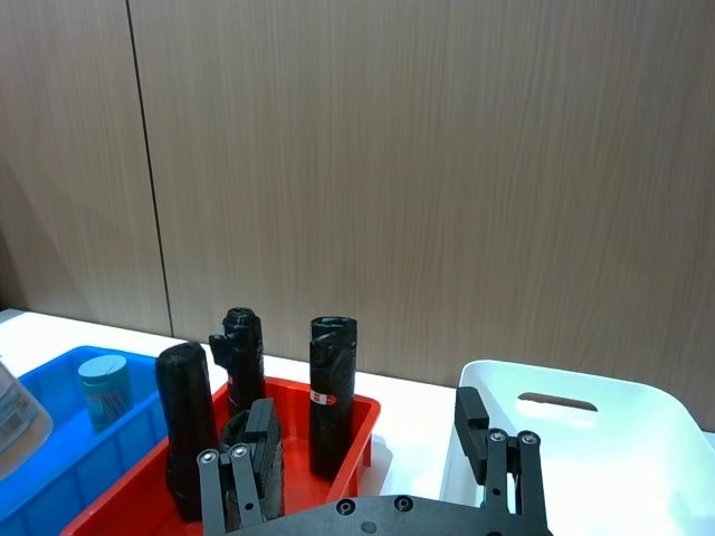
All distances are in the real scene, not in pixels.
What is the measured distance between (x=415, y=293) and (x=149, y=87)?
472 millimetres

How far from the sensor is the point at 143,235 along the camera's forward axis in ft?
2.291

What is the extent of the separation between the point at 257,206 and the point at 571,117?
1.343 feet

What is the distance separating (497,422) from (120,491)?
1.185 ft

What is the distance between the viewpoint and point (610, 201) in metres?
0.488

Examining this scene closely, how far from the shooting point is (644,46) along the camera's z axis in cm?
43.8

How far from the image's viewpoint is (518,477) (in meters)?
0.129

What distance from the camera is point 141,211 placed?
68.6 centimetres

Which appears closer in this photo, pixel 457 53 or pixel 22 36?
pixel 457 53

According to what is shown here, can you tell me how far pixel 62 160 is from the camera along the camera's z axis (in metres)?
0.699

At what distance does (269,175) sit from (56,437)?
409 mm

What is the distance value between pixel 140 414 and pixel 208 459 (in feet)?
1.191

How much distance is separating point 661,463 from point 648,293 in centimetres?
19.2

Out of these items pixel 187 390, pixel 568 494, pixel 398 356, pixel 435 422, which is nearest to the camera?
pixel 187 390

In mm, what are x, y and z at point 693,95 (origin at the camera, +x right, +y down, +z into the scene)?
(339, -174, 437)

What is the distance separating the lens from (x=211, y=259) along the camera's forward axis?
0.674 metres

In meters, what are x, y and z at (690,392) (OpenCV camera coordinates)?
(0.405, 0.149, 0.525)

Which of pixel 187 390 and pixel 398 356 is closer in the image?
pixel 187 390

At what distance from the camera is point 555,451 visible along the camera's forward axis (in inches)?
18.11

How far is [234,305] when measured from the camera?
68.8 cm

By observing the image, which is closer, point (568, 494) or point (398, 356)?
point (568, 494)

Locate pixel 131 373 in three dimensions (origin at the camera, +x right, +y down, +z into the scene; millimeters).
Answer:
(-270, 126, 526)

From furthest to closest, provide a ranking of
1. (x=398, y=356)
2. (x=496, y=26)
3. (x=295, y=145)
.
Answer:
(x=398, y=356) → (x=295, y=145) → (x=496, y=26)
